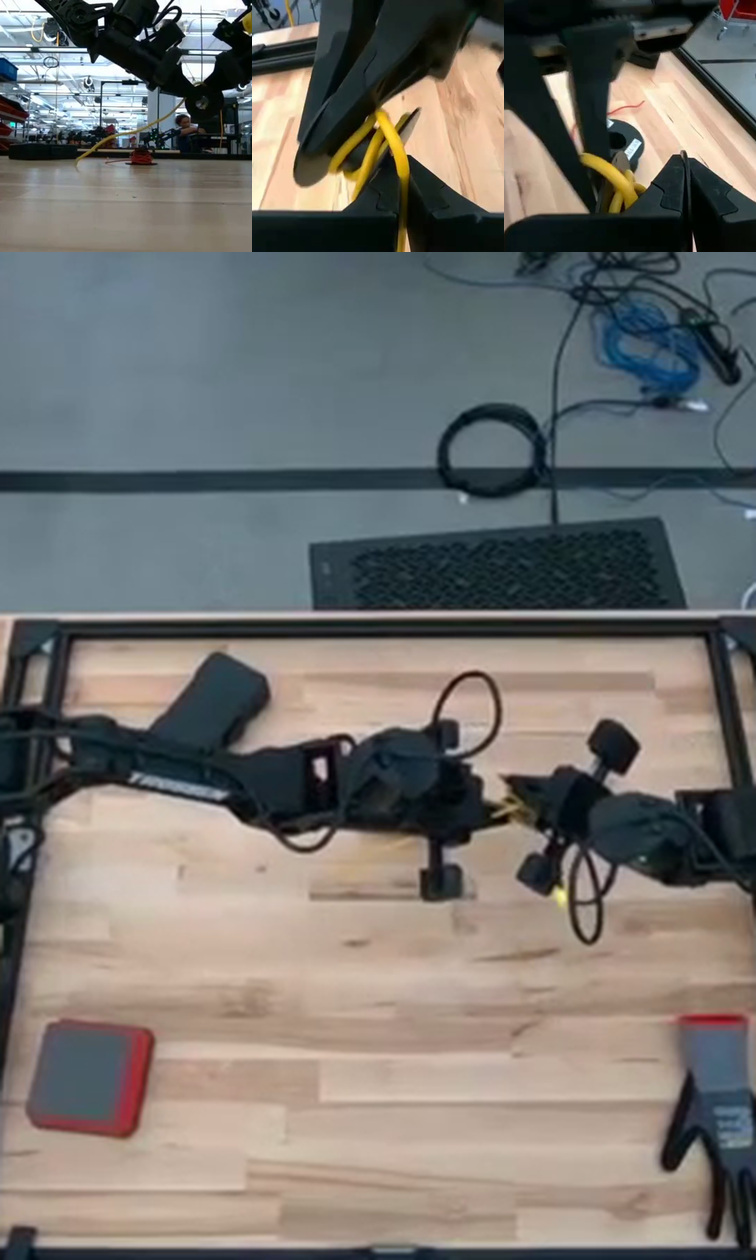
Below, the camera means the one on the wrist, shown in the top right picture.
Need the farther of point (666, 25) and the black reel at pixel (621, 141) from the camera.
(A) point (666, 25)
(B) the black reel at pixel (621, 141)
(B)
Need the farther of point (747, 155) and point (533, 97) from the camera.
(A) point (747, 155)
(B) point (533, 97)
(A)
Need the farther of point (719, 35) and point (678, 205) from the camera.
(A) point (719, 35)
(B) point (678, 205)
(A)
